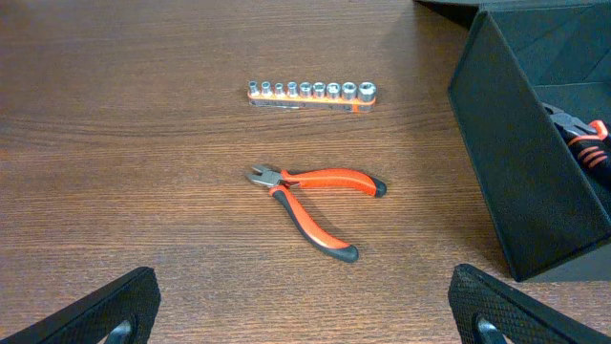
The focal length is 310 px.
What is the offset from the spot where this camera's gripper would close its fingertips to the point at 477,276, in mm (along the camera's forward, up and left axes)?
(-13, 6, -47)

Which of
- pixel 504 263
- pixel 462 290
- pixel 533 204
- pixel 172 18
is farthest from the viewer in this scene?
pixel 172 18

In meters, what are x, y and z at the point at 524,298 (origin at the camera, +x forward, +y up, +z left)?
(0.069, -0.028, -0.049)

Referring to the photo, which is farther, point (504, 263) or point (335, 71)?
point (335, 71)

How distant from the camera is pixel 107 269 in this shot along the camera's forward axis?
225 millimetres

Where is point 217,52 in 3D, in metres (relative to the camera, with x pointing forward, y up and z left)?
(0.356, 0.139, 0.103)

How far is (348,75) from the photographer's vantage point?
32.0 cm

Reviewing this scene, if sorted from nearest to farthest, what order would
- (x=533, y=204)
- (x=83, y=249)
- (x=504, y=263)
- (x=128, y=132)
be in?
1. (x=533, y=204)
2. (x=504, y=263)
3. (x=83, y=249)
4. (x=128, y=132)

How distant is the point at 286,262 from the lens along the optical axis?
0.221 metres

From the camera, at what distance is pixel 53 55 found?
14.61 inches

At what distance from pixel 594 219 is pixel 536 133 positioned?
5.8cm

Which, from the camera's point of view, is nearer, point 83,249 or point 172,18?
point 83,249

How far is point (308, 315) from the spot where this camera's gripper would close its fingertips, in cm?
12.2

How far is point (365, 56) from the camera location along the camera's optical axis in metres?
0.335

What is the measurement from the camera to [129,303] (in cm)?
8.0

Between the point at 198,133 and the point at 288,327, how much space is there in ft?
0.617

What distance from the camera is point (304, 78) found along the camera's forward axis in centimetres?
32.2

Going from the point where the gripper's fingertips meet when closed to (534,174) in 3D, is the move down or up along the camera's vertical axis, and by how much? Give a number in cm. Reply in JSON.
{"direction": "up", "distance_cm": 3.3}

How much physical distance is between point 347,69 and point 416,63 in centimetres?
7.2

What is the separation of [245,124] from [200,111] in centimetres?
5.2

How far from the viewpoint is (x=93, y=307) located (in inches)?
2.67

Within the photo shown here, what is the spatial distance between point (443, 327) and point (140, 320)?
0.588ft

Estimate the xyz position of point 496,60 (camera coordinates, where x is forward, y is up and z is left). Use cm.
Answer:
(21.9, 8.0, -13.6)

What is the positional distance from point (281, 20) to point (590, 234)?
0.360 metres

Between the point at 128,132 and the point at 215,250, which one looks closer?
the point at 215,250

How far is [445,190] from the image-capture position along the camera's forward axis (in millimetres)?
243

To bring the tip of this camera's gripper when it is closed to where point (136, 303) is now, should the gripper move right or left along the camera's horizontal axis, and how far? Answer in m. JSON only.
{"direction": "left", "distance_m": 0.045}
